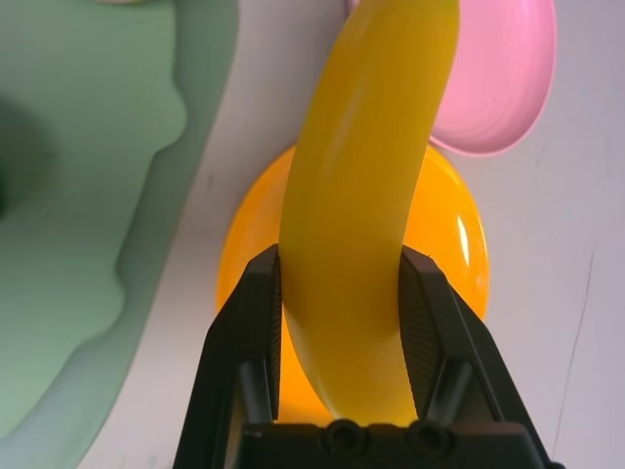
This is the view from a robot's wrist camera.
What's the distance to the spot at pixel (226, 66) from the camera position?

Roughly 20.4 cm.

Quick one: depth of the spot at pixel (478, 382)?

Roughly 7.5 cm.

In terms of distance to the camera, which is greater: the spot at pixel (248, 127) or the spot at pixel (228, 362)?

The spot at pixel (248, 127).

How far is the spot at pixel (164, 444) from where the picture was taken?

Roughly 20.2 cm.

How far from the camera would you say the spot at pixel (166, 399) is?

Roughly 20.1 cm.

What's the distance from my viewpoint to the spot at pixel (582, 19)?

Roughly 32.5 cm.

Say how far the spot at pixel (164, 444) is from the spot at pixel (582, 19).

Roughly 44.6 cm.

Measure the spot at pixel (248, 127) to the spot at pixel (478, 382), straight line.

Roughly 17.4 cm.

